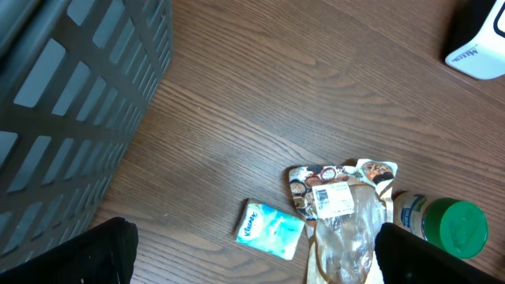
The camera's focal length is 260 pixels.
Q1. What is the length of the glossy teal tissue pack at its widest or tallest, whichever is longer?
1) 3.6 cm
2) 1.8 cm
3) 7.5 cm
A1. 3

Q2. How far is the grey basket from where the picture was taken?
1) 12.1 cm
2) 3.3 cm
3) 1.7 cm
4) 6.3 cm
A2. 1

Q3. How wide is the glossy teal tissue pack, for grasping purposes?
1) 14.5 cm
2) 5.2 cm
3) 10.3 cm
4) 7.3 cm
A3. 2

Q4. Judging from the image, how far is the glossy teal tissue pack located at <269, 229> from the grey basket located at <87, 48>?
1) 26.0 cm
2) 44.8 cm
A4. 1

